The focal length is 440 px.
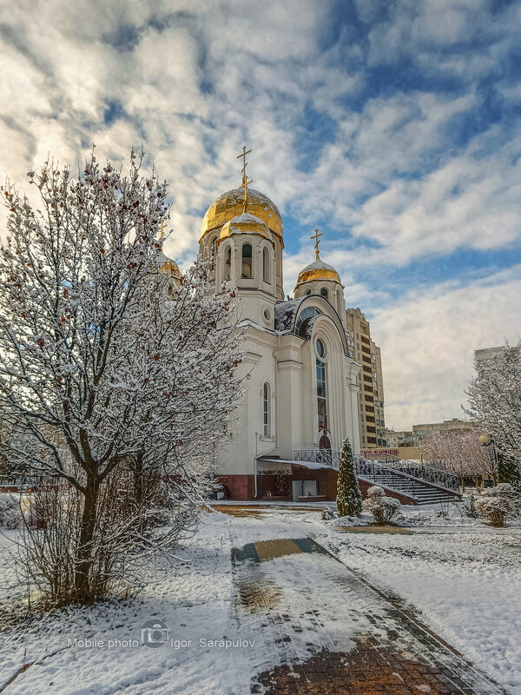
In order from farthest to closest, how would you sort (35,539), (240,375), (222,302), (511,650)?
(240,375), (222,302), (35,539), (511,650)

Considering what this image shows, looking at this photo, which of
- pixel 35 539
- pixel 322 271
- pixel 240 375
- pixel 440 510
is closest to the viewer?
pixel 35 539

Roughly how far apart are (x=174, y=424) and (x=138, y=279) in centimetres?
184

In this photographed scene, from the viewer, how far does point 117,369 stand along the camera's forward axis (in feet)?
16.9

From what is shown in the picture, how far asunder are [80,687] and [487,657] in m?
3.61

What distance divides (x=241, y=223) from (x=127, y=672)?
24738 millimetres

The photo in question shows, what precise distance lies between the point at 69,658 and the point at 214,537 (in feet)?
21.5

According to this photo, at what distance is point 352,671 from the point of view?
385 centimetres

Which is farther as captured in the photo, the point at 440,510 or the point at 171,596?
the point at 440,510

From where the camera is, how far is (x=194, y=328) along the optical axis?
5965 mm

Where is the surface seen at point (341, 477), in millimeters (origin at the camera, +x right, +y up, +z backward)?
(2602, -4160, -14109)

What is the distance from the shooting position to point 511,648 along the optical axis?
4.27 meters

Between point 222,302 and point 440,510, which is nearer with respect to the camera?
point 222,302

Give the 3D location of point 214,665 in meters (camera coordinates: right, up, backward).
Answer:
(-0.41, -2.84, -3.92)

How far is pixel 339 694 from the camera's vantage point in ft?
11.5

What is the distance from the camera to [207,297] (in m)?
6.29

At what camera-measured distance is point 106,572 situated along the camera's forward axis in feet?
17.2

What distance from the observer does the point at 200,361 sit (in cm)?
562

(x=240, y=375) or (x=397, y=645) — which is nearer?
(x=397, y=645)

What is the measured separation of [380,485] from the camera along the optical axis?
1945cm

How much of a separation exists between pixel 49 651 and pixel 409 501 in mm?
16693

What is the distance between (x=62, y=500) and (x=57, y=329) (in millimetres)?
2287

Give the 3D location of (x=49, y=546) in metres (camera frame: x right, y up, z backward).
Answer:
(-2.54, -2.40, -5.29)
